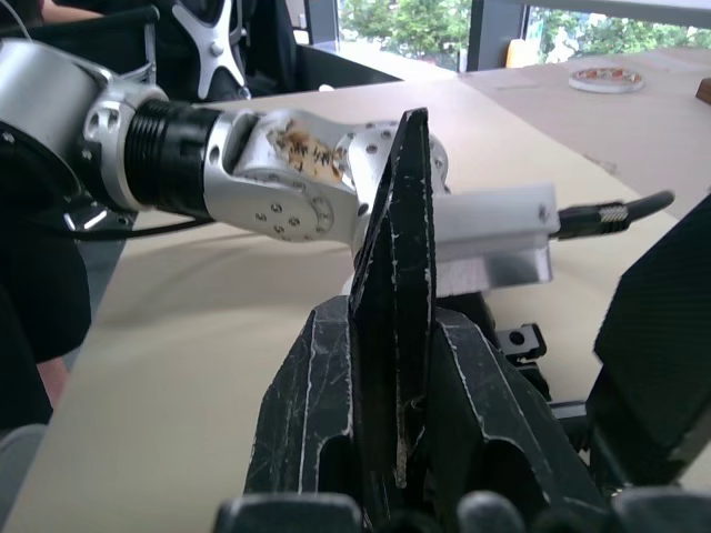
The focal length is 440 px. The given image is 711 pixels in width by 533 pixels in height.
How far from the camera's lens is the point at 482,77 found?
23.92 inches

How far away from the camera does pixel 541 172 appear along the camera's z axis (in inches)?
14.03

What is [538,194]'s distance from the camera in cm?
12.4

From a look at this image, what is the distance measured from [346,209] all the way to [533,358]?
0.340ft

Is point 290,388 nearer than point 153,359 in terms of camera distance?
Yes

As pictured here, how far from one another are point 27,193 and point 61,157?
0.110 ft

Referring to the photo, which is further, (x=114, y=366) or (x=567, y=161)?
(x=567, y=161)

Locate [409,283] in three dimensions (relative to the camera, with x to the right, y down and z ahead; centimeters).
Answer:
(0.8, 0.4, 8.0)

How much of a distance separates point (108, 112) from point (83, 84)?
0.065 ft

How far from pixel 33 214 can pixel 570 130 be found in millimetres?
448

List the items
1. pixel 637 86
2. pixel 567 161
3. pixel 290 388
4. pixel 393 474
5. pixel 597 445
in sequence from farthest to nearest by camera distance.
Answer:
pixel 637 86 > pixel 567 161 > pixel 597 445 > pixel 393 474 > pixel 290 388

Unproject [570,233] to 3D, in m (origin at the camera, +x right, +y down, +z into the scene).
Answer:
(0.063, -0.008, 0.132)

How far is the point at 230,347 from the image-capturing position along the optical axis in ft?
0.72

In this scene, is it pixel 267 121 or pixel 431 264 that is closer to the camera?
pixel 431 264

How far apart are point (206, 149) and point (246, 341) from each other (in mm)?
98

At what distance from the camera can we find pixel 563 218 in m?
0.13

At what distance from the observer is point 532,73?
2.002 ft

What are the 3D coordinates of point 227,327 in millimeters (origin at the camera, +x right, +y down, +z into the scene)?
(-74, 36, 230)

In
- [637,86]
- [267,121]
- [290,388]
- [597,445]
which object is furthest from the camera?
[637,86]

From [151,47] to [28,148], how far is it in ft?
3.11

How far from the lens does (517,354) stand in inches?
6.78

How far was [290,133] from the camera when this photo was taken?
7.85 inches

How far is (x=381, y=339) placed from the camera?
0.08m
